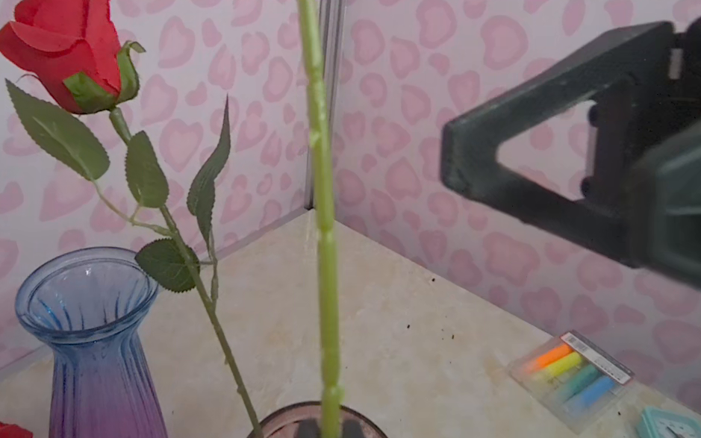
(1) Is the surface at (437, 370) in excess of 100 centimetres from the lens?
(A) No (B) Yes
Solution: A
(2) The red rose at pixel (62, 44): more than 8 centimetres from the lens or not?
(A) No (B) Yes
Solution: B
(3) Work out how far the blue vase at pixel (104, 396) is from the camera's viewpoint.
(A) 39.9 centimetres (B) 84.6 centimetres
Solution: A
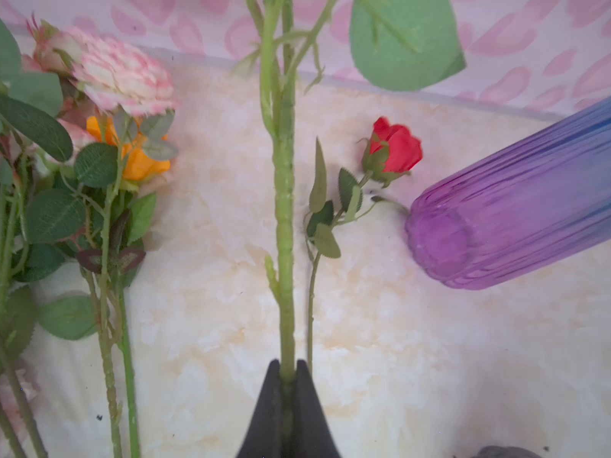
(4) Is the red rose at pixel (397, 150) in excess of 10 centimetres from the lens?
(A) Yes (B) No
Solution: A
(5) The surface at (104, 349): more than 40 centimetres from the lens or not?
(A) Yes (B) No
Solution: B
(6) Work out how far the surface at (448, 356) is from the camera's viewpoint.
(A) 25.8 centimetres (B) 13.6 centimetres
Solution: A
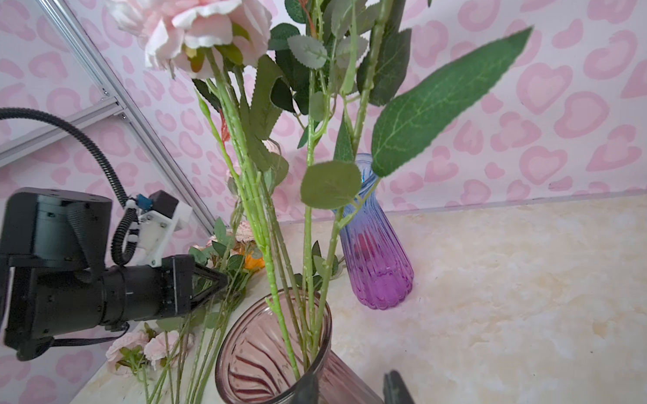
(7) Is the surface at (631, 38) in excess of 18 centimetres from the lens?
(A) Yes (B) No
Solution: A
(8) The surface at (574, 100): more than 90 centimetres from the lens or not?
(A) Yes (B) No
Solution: B
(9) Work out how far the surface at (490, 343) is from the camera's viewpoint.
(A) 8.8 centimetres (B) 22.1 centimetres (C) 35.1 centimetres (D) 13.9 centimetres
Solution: C
